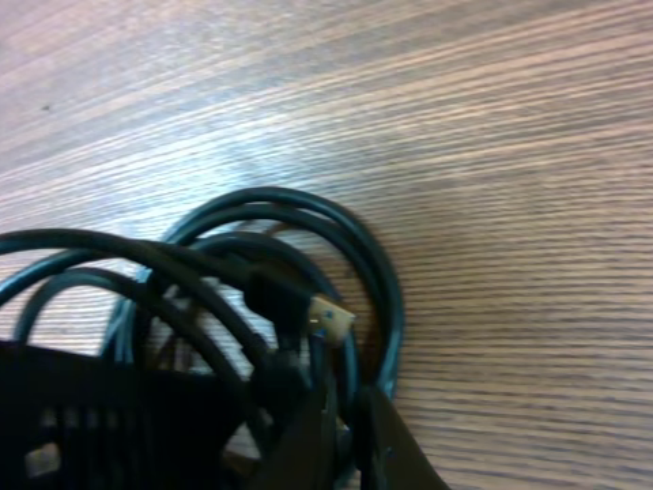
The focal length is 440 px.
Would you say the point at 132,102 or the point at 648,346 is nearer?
the point at 648,346

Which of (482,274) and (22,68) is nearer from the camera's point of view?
(482,274)

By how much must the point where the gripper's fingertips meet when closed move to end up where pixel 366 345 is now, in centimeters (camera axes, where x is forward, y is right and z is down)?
(4.8, 0.8, -0.2)

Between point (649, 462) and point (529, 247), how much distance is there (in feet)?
0.201

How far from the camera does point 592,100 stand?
12.7cm

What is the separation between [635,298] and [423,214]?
64mm

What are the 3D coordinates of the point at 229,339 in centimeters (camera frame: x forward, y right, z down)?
(16.5, -3.6, 3.5)

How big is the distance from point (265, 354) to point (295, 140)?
0.286ft

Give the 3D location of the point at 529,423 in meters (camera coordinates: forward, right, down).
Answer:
(0.118, 0.056, 0.049)

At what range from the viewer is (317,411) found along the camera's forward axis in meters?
0.078

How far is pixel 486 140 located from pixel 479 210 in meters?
0.023

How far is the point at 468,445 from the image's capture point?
0.406ft

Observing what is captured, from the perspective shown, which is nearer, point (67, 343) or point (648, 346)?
point (648, 346)

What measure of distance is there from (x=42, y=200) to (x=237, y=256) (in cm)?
14.5

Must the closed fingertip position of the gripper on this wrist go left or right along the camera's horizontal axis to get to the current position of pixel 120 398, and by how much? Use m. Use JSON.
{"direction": "left", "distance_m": 0.051}

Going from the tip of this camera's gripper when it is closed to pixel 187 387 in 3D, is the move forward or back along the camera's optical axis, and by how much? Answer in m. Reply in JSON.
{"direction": "forward", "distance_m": 0.027}

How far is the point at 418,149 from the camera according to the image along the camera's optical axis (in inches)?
5.87

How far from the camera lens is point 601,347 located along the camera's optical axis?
4.48 inches

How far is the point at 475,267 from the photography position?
0.436 feet

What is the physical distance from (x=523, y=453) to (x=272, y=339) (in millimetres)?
85

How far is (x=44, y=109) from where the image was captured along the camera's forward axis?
25.4 cm

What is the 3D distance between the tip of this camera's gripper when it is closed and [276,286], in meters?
0.046

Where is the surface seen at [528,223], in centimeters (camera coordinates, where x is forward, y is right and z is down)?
(12.9, 6.0, -0.6)

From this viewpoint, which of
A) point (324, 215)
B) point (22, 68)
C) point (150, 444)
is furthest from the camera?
point (22, 68)

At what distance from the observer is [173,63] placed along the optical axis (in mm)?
214

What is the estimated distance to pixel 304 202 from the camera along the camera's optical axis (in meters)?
0.158

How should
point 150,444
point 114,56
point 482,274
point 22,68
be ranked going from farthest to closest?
1. point 22,68
2. point 114,56
3. point 482,274
4. point 150,444
